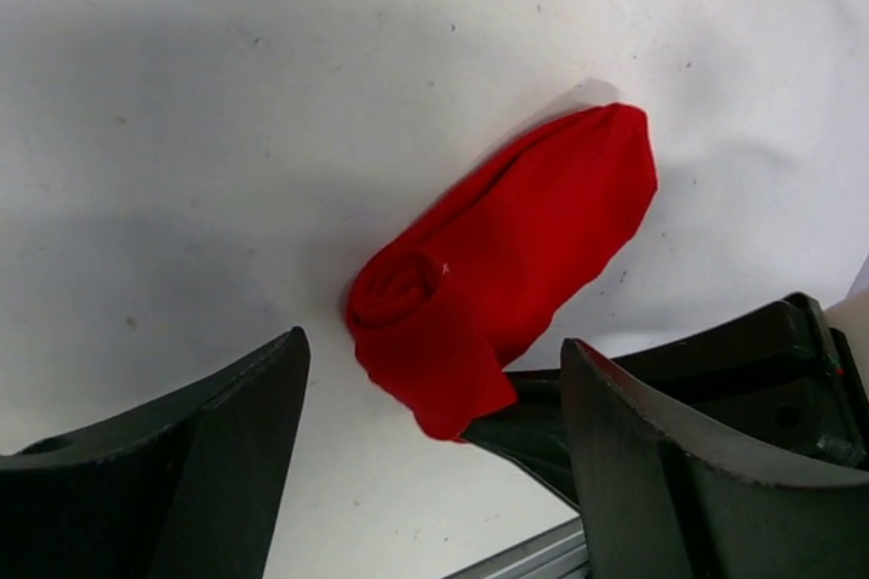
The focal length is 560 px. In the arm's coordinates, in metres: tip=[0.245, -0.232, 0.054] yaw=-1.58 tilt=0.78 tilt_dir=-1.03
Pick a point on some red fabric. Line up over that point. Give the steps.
Red fabric: at (462, 292)
Spot straight below the gripper: (350, 285)
Offset right in the picture ≈ 0.029 m
Offset up in the picture ≈ -0.004 m
Picture right, in the arm's axes = (cos(yaw), sin(yaw)) = (cos(-1.58), sin(-1.58)) = (-0.009, -1.000)
Picture up, in the arm's axes = (-sin(yaw), cos(yaw)) = (1.000, -0.009)
Move = offset right · picture right + offset up · picture up = 0.029 · (-0.009, -1.000) + (-0.004) · (1.000, -0.009) = (-0.004, -0.029) m
Target = tip + move = (0.245, -0.232) + (-0.004, -0.029) = (0.241, -0.261) m
Distance to move = √((-0.004)² + (-0.029)²) = 0.029 m
Lined up to begin with (within 0.02 m)? 0.029 ≥ 0.02, so no
